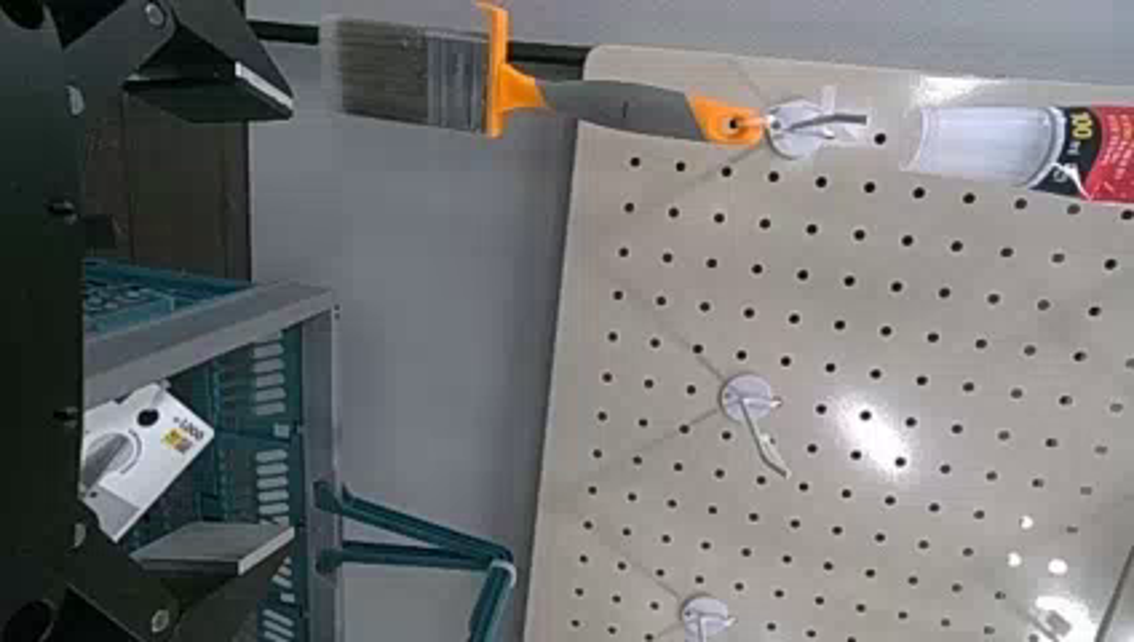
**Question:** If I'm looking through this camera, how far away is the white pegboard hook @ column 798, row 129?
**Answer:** Roughly 340 millimetres.

